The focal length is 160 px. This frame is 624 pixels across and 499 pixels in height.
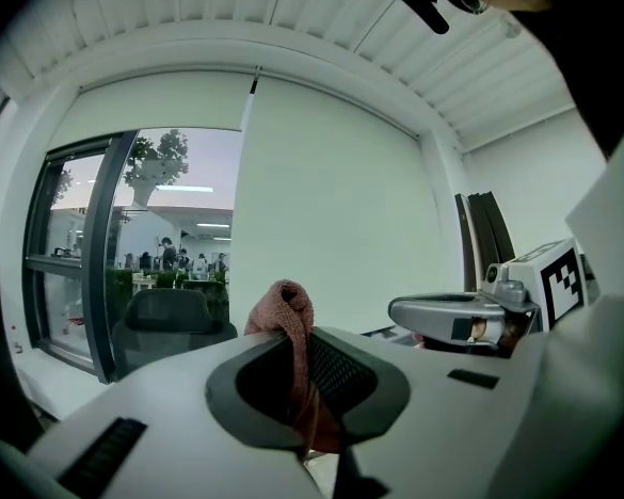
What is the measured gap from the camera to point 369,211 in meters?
1.021

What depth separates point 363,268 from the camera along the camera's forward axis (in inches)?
37.57

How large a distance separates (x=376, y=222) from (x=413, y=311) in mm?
987

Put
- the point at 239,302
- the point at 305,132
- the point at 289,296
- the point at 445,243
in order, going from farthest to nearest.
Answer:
1. the point at 445,243
2. the point at 305,132
3. the point at 239,302
4. the point at 289,296

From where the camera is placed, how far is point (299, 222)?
2.714 feet

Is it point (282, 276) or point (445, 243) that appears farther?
point (445, 243)

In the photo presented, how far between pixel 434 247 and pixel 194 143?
6.660 ft

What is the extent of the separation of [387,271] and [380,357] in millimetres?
1087

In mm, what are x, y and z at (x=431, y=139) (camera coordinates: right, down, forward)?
(1323, -1197, 1343)

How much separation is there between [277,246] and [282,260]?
0.234 ft

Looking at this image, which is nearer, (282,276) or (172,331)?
(172,331)

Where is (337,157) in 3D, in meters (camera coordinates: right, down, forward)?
(0.174, -0.606, 0.971)

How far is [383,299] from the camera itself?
99.7 centimetres

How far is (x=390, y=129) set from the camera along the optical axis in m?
1.279

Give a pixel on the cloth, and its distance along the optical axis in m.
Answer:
(291, 310), 0.096 m

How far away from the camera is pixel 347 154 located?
1.007m

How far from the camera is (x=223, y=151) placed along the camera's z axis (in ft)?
2.585

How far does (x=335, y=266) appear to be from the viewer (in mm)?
883
